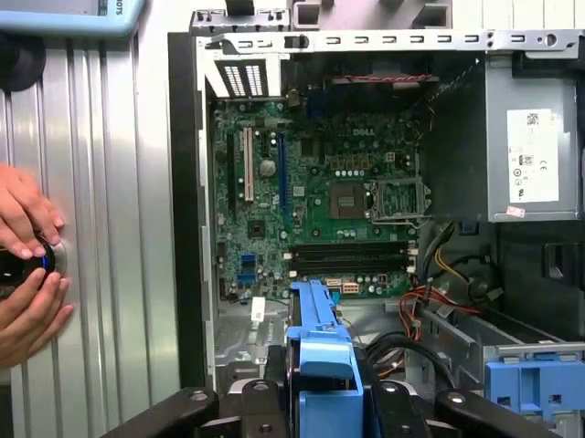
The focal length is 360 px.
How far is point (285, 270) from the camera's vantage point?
17.17 inches

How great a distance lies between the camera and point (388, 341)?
406 mm

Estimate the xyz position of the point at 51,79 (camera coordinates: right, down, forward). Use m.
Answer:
(-0.294, -0.176, 0.436)

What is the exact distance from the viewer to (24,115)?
0.436 metres

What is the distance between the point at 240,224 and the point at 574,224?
33.2 cm

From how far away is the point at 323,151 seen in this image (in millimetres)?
432

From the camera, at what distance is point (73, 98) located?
0.440 m

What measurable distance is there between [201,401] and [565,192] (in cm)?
33.4

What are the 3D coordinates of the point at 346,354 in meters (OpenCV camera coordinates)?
(0.018, 0.044, 0.120)

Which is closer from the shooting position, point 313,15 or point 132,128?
point 313,15

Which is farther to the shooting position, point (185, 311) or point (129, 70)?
point (129, 70)

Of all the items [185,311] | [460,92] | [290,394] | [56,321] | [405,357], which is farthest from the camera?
[56,321]

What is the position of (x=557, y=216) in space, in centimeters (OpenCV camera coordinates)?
(22.4, -0.6, 30.3)

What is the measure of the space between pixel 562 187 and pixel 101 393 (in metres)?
0.552

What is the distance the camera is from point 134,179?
446 millimetres

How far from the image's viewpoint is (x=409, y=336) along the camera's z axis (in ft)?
1.388

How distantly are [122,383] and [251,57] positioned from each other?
41.9 centimetres

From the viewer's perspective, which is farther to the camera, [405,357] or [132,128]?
[132,128]

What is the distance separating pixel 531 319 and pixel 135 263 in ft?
1.523

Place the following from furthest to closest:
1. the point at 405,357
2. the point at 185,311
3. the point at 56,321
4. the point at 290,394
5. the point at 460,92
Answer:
the point at 56,321
the point at 405,357
the point at 460,92
the point at 185,311
the point at 290,394

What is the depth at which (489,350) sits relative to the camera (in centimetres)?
30.1

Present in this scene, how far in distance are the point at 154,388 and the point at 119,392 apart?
1.76 inches

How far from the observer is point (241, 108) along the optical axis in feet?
1.401
